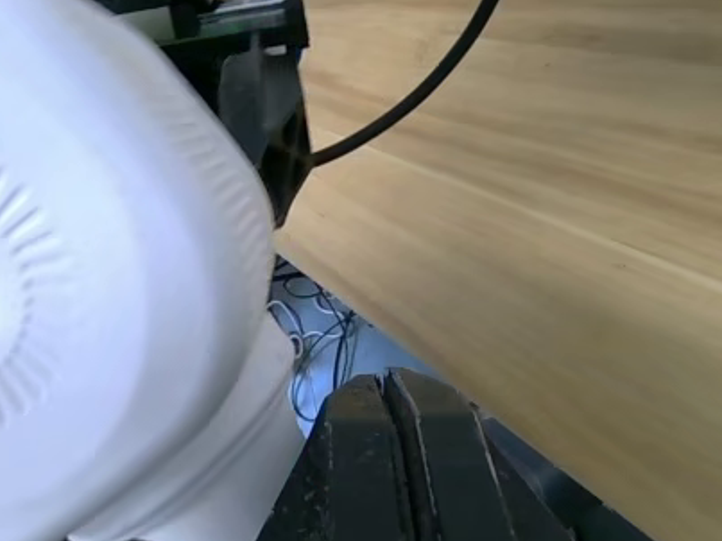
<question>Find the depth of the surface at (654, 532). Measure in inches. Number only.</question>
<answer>10.3</answer>
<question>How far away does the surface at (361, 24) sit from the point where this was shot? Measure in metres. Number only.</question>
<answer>0.502</answer>
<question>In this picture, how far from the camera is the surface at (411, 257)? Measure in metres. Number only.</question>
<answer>0.401</answer>
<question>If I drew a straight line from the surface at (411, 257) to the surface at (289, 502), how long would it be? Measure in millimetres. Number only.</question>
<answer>339</answer>
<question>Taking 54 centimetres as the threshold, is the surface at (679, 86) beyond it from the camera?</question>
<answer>nope</answer>
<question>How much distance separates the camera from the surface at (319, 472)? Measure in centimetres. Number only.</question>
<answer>6.8</answer>
